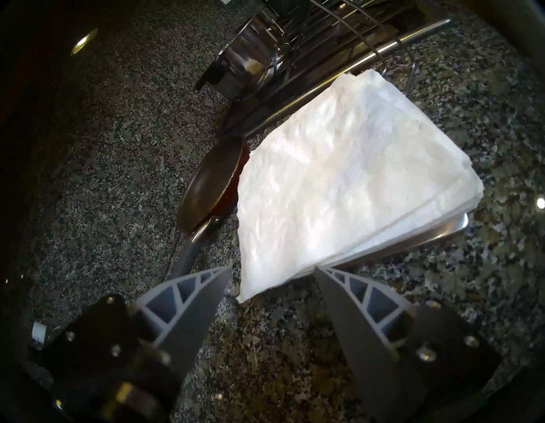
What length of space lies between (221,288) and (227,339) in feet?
0.499

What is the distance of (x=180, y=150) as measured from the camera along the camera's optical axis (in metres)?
0.501

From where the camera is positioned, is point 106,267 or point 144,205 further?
point 144,205

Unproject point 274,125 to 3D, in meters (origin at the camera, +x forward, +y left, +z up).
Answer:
(0.375, -0.005, 0.161)

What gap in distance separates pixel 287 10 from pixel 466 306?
1.064 m

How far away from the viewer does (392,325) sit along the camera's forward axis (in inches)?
2.60

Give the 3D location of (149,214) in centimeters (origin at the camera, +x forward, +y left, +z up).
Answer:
(42.9, 26.5, -0.4)

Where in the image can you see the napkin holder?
(436, 232)

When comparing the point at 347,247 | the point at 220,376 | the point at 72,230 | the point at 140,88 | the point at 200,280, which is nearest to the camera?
the point at 200,280

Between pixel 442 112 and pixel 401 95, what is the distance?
2.17 inches

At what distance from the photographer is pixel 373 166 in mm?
127

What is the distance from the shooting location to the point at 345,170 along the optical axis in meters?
0.142

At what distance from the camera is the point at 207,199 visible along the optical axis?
1.289ft

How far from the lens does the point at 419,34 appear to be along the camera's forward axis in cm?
19.5

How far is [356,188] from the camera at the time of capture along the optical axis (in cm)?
13.0

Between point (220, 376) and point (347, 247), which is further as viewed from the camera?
point (220, 376)

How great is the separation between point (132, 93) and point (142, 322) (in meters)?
0.564
